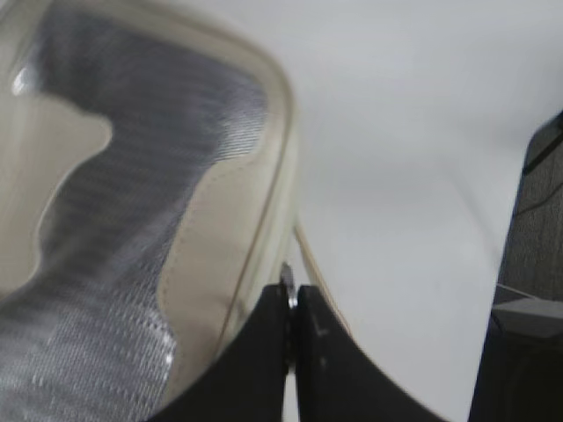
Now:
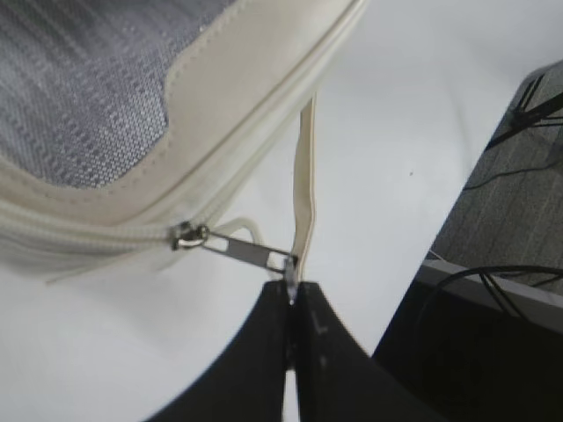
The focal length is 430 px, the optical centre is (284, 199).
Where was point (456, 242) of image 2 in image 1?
[530, 287]
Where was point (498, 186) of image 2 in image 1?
[551, 216]
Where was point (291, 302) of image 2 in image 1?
on the gripper
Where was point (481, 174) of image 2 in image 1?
[528, 209]
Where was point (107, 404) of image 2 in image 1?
out of view
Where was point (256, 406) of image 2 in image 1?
on the gripper
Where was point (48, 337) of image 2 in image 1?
out of view
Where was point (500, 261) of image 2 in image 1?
out of view
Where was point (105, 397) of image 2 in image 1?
out of view
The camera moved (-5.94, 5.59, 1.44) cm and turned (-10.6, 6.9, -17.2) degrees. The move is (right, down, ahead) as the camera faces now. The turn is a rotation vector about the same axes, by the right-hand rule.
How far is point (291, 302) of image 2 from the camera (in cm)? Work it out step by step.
Match in image 1: it moves with the camera, so can't triangulate
Depth by eye ≈ 10.6 cm
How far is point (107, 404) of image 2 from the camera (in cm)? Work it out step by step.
Match in image 1: out of view, so can't triangulate
Depth by eye ≈ 19.7 cm
